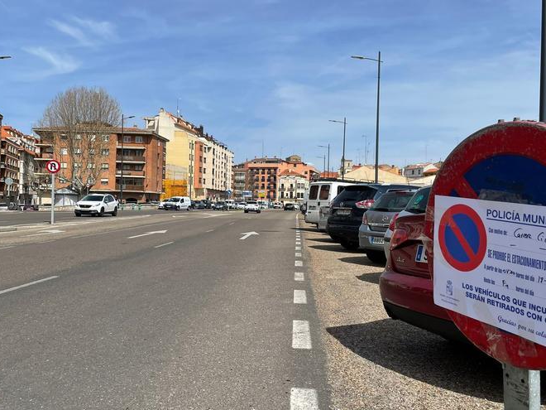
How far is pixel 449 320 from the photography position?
136 inches

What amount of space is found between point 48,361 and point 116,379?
751 millimetres

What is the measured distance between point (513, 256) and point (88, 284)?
6839mm

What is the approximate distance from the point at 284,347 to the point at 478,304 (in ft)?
8.81

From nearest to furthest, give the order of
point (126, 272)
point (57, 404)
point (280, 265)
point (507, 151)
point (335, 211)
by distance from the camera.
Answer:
point (507, 151)
point (57, 404)
point (126, 272)
point (280, 265)
point (335, 211)

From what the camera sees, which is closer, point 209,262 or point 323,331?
point 323,331

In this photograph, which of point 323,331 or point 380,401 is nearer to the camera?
point 380,401

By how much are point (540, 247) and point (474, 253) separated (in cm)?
29

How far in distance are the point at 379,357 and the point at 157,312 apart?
8.76 ft

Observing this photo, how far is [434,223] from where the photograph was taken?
2.30 metres

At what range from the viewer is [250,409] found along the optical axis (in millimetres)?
3091

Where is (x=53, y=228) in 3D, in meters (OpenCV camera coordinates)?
(-9.47, 1.00, 21.36)

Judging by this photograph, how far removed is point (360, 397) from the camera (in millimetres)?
3364

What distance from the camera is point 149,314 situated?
5.66 metres

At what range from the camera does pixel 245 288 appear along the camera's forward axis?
7512mm

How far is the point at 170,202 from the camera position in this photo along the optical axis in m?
66.0

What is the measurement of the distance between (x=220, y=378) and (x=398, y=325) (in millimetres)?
2540

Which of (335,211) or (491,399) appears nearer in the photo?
(491,399)

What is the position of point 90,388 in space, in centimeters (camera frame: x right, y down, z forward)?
(-124, 125, 337)

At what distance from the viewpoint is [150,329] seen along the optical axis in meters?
5.01

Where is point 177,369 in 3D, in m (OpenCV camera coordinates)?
(-0.73, 1.26, 3.80)

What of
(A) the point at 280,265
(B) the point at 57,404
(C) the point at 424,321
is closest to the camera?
(B) the point at 57,404

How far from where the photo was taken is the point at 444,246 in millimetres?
2210
